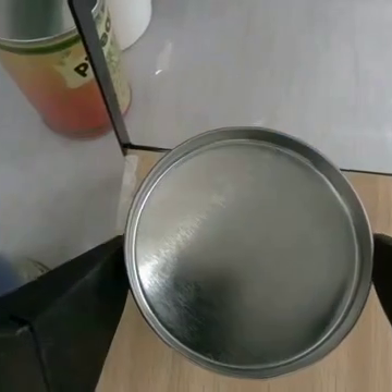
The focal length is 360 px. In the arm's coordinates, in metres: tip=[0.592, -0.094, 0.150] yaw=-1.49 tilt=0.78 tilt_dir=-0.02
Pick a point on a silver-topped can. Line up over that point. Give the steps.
Silver-topped can: at (247, 251)
Spot straight below the gripper: (258, 256)
Offset right in the picture: about -0.005 m
Offset up in the picture: about -0.001 m
Picture right, in the arm's axes = (cos(yaw), sin(yaw)) = (cos(-1.49), sin(-1.49)) = (0.081, -0.997)
Picture up, in the arm's axes = (-sin(yaw), cos(yaw)) = (0.997, 0.081)
Move = offset right * picture right + offset up * picture up = -0.005 * (0.081, -0.997) + (-0.001) * (0.997, 0.081) = (-0.001, 0.005) m
Target = tip + move = (0.592, -0.094) + (-0.001, 0.005) = (0.591, -0.089) m
Length of the move = sqrt((-0.001)^2 + 0.005^2) = 0.005 m
Lined up to begin with (within 0.02 m)? 0.005 < 0.02, so yes
